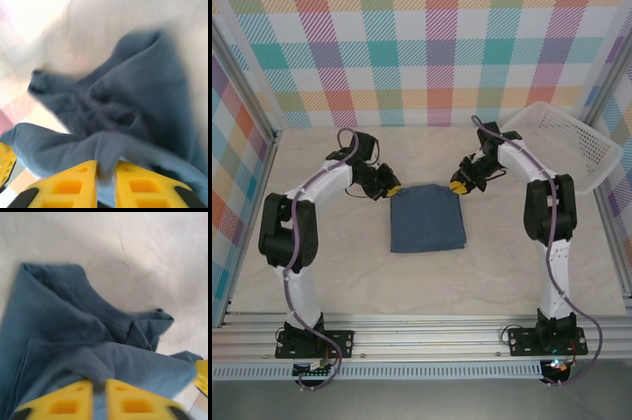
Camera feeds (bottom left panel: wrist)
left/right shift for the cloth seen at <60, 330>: 0.03m left.
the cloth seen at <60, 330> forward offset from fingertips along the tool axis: 0.07m.
